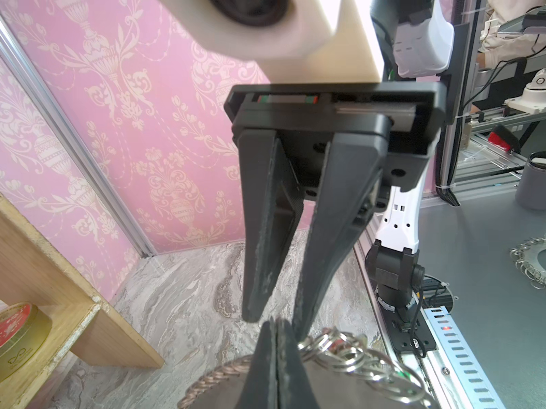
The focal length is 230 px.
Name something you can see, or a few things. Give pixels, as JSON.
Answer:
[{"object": "flat grey-brown hooped keyring", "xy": [214, 396]}]

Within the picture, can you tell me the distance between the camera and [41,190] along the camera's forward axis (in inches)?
22.96

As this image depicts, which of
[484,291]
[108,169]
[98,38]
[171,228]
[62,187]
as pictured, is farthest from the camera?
[171,228]

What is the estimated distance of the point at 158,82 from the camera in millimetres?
582

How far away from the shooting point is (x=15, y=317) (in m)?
0.347

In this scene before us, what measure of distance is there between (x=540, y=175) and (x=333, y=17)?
0.748 meters

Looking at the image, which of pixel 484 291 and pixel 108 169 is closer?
pixel 484 291

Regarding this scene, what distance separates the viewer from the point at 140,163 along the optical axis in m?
0.703

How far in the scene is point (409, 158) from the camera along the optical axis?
112 millimetres

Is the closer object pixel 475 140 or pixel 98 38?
pixel 98 38

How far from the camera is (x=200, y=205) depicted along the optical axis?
0.773 m

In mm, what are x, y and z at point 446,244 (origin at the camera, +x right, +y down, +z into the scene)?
(419, 89, 546)

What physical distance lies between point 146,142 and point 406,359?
77.5cm

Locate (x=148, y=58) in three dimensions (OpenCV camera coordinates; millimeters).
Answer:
(-299, -330, 554)

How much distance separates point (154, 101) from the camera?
60.7 centimetres

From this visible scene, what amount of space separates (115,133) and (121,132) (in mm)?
17

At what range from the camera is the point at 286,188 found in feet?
0.401

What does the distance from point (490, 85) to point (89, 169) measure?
1.071 meters
